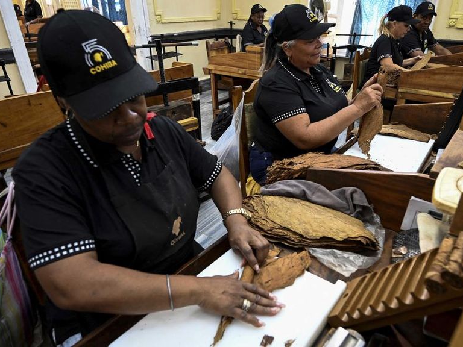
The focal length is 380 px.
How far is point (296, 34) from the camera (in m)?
1.559
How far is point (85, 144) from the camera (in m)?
0.863
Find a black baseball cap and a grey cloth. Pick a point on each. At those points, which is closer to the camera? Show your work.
Black baseball cap: at (90, 63), depth ~ 76.4 cm
Grey cloth: at (340, 204), depth ~ 110.5 cm
Comparison: 76.4 < 110.5
Closer to the camera: black baseball cap
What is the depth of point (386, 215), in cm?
111.3
